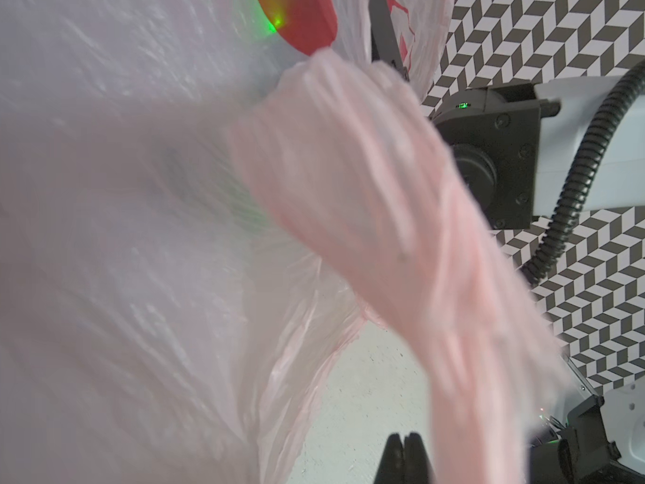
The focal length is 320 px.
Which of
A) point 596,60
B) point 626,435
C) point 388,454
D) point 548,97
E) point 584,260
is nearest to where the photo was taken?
point 388,454

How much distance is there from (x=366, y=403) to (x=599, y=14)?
0.563 meters

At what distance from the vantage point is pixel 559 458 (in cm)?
27.8

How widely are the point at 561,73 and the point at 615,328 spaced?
42.3cm

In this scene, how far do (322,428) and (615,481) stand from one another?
28.2 cm

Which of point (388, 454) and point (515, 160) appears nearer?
point (388, 454)

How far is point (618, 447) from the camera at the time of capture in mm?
225

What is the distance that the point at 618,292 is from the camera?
450 millimetres

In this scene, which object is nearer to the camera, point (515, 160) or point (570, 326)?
point (515, 160)

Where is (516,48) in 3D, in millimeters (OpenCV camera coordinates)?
(302, -283, 458)

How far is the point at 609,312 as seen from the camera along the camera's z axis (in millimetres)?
467

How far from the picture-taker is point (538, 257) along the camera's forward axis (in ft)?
0.416

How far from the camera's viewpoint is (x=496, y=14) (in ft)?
1.526

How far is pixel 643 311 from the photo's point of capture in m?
0.432

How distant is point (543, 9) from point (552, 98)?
1.426ft

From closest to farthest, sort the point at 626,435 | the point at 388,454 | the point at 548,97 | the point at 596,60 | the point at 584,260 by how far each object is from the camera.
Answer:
the point at 388,454, the point at 548,97, the point at 626,435, the point at 596,60, the point at 584,260

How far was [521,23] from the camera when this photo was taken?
44.6cm

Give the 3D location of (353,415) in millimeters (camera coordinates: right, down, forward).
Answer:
(32, 161, 299)

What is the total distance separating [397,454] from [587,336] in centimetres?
65.6

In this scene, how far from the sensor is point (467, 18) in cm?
49.3

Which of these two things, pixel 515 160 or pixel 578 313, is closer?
pixel 515 160

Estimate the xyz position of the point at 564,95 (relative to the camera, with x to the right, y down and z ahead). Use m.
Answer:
(0.118, -0.068, 0.138)
